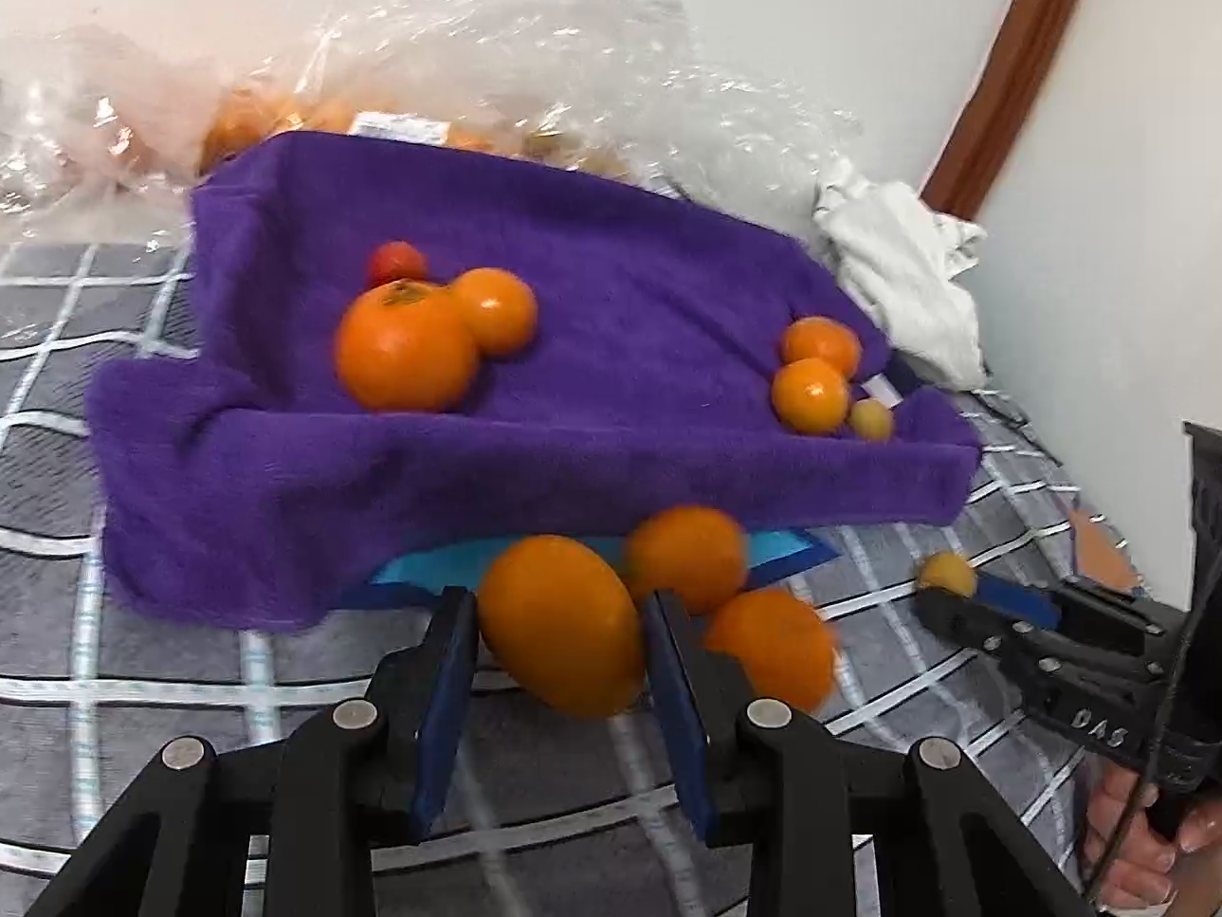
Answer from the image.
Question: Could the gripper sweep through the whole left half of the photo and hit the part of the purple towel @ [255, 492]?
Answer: Yes.

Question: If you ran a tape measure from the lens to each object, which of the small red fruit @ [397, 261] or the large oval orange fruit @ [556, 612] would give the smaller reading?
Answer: The large oval orange fruit.

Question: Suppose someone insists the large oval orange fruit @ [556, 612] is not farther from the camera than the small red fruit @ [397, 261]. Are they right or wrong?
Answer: Right.

